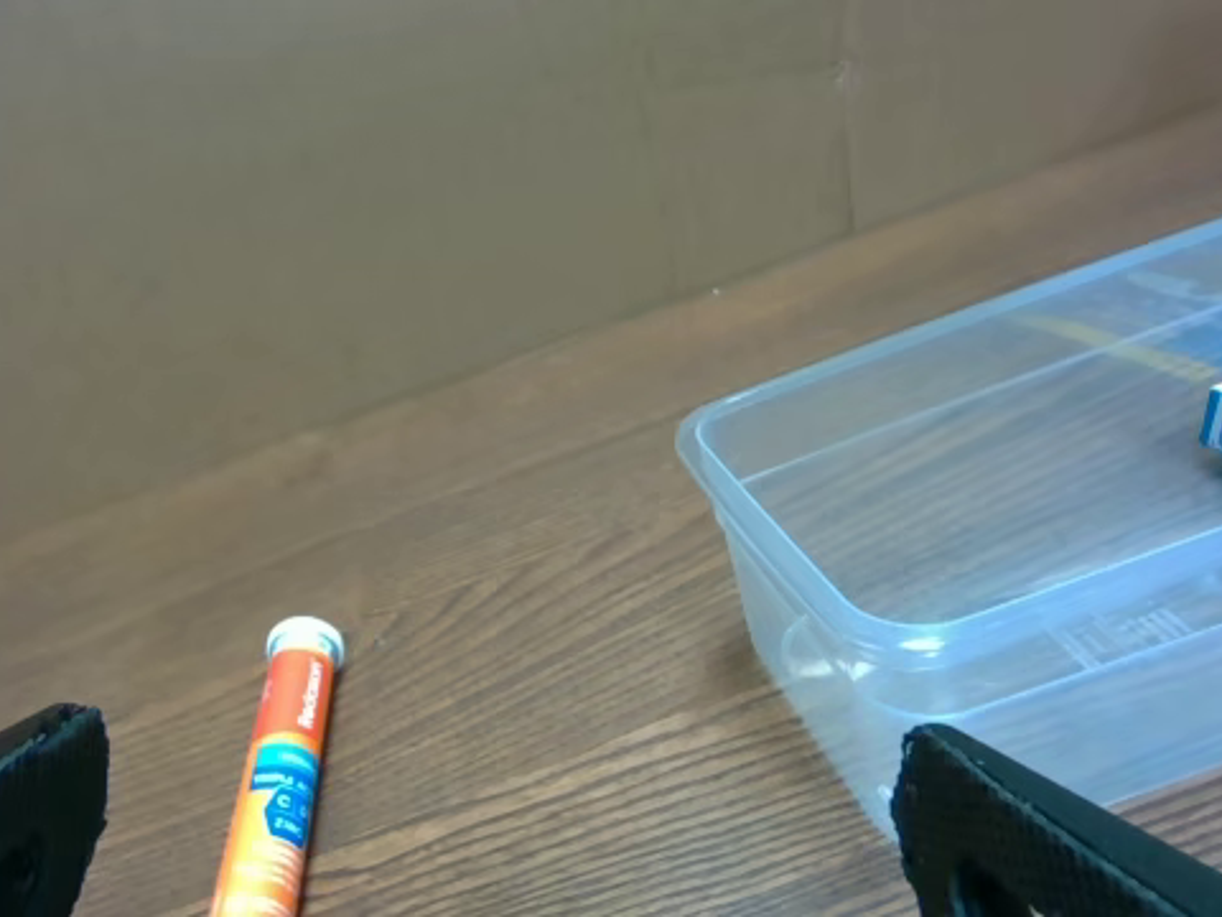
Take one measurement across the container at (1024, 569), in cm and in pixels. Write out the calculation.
Real span ≈ 15.7 cm
Edge pixels: (988, 304), (1161, 786)
Span in pixels = sqrt((1161 - 988)^2 + (786 - 304)^2) = 512 px
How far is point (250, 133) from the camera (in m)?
0.52
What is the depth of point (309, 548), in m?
0.48
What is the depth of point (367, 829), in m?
0.30
